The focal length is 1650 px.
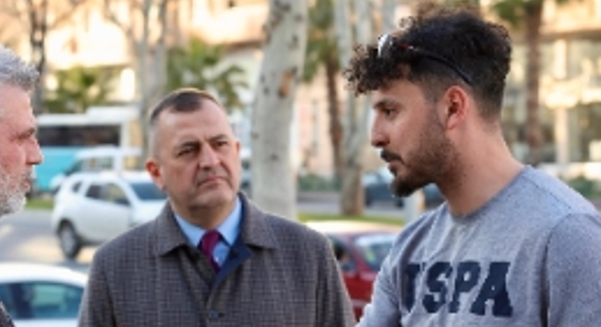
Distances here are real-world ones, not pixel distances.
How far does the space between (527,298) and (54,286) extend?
1080 cm

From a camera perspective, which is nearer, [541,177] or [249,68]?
[541,177]

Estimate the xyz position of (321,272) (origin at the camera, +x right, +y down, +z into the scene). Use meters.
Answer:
(0.06, 0.29, 4.45)

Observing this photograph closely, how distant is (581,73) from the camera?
228 ft

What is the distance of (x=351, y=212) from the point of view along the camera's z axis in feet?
138

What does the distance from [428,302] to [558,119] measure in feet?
224

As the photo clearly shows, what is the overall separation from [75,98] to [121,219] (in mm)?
39415

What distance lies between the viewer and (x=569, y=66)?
229 ft

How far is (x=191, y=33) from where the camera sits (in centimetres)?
6973

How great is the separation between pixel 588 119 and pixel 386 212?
2541cm

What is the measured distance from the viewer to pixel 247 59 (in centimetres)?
7776

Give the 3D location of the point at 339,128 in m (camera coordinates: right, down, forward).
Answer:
(1.45, -1.28, 61.17)

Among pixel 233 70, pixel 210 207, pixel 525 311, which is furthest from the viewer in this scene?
pixel 233 70

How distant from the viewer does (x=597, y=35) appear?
69.2m

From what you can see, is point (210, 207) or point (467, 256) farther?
point (210, 207)

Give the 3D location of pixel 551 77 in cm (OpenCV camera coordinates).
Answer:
(1056, -361, 7039)

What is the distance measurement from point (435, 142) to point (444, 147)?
2 cm

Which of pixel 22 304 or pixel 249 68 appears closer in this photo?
pixel 22 304

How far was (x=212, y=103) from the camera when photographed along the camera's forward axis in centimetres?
458

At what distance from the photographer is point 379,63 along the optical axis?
355 centimetres

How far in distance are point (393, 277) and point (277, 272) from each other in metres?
0.69

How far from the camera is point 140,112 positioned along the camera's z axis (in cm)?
5231

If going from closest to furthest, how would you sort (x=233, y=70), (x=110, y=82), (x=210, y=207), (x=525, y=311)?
1. (x=525, y=311)
2. (x=210, y=207)
3. (x=233, y=70)
4. (x=110, y=82)
